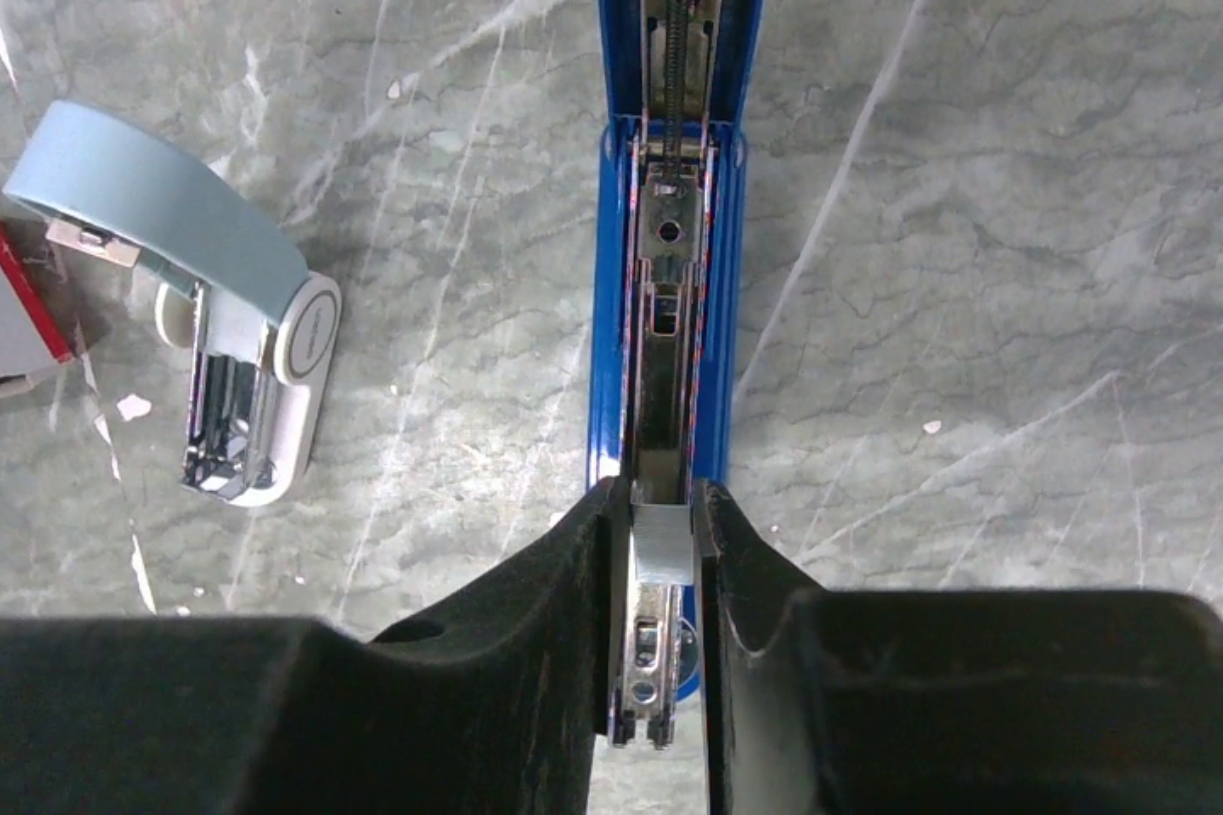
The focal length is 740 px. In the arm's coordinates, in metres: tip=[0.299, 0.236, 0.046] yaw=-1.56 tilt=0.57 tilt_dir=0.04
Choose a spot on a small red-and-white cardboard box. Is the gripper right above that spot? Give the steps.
Small red-and-white cardboard box: at (12, 348)
Spot straight below the gripper: (664, 471)
Offset right in the picture: about -0.145 m
Offset up in the picture: about 0.025 m
Picture right, in the arm's axes = (cos(yaw), sin(yaw)) = (cos(-1.56), sin(-1.56)) = (0.011, -1.000)
Picture up, in the arm's axes = (-sin(yaw), cos(yaw)) = (1.000, 0.011)
Move = offset right * picture right + offset up * picture up = -0.145 * (0.011, -1.000) + 0.025 * (1.000, 0.011) = (0.023, 0.145) m
New position = tip + move = (0.299, 0.236) + (0.023, 0.145) = (0.322, 0.381) m
Length of the move = sqrt(0.023^2 + 0.145^2) = 0.147 m
Lined up (within 0.02 m)? 0.147 >= 0.02, so no
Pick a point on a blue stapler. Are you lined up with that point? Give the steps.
Blue stapler: at (678, 43)
Spot straight below the gripper: (664, 471)
Offset right in the picture: about 0.004 m
Offset up in the picture: about 0.083 m
Picture right, in the arm's axes = (cos(yaw), sin(yaw)) = (cos(-1.56), sin(-1.56)) = (0.011, -1.000)
Picture up, in the arm's axes = (-sin(yaw), cos(yaw)) = (1.000, 0.011)
Move = offset right * picture right + offset up * picture up = 0.004 * (0.011, -1.000) + 0.083 * (1.000, 0.011) = (0.083, -0.003) m
New position = tip + move = (0.299, 0.236) + (0.083, -0.003) = (0.382, 0.233) m
Length of the move = sqrt(0.083^2 + (-0.003)^2) = 0.083 m
Lined up (within 0.02 m)? 0.083 >= 0.02, so no
